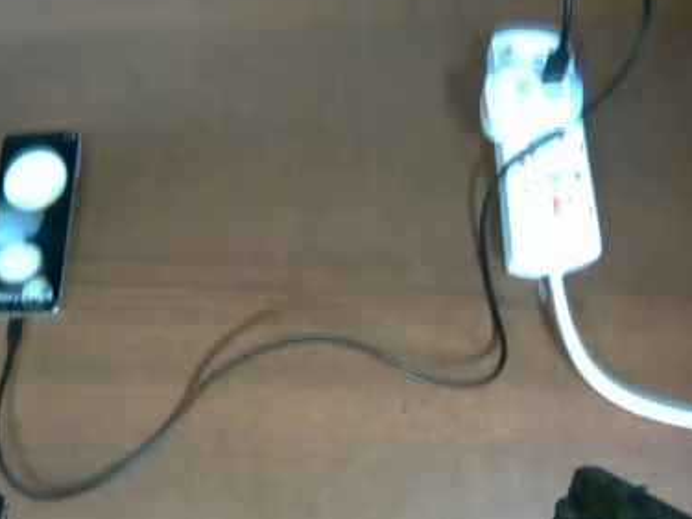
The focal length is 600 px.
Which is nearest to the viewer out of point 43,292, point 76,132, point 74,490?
point 74,490

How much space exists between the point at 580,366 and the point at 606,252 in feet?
0.320

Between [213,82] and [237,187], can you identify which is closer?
[237,187]

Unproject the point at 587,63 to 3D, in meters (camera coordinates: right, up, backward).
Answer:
(0.206, 0.168, -0.541)

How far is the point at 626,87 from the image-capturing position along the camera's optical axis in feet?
1.746

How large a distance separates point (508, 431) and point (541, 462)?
29mm

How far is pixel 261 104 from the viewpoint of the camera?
0.524 m

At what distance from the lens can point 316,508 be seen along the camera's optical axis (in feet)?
1.330

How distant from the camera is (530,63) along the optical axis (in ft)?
1.672

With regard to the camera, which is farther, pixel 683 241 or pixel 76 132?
pixel 76 132

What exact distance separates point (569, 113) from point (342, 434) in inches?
11.31

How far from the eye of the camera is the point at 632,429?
43.0 centimetres

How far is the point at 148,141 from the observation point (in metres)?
0.510

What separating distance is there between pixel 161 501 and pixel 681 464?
0.355 meters

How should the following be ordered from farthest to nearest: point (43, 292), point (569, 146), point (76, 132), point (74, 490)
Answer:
point (76, 132)
point (569, 146)
point (43, 292)
point (74, 490)

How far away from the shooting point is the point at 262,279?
0.465 meters

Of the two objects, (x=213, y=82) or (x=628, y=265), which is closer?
(x=628, y=265)

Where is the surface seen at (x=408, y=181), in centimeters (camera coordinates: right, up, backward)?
(4.9, 6.3, -49.7)

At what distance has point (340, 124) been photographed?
1.696 feet

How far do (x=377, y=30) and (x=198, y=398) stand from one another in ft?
1.182

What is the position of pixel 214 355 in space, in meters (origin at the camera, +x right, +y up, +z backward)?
(-0.099, -0.072, -0.442)

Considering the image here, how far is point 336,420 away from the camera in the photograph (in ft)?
1.402

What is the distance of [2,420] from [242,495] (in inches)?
7.51
